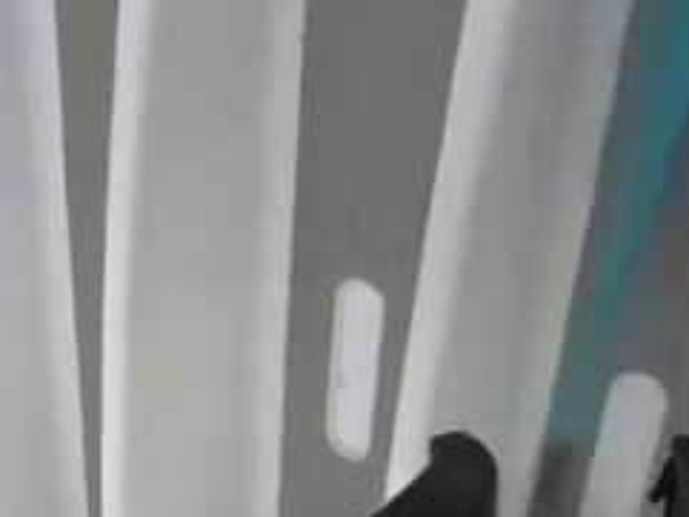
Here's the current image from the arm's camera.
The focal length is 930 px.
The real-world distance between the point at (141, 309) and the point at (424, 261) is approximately 5.7 cm.
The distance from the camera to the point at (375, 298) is 18.8 cm.
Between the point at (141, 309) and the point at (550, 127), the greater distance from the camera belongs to the point at (141, 309).
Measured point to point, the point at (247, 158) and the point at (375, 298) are 3.7 cm apart.
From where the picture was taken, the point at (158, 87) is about 18.0 cm away.
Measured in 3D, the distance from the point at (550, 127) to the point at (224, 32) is 6.5 cm.
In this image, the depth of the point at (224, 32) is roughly 18.0 cm.
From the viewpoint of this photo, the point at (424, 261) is 17.7 cm away.
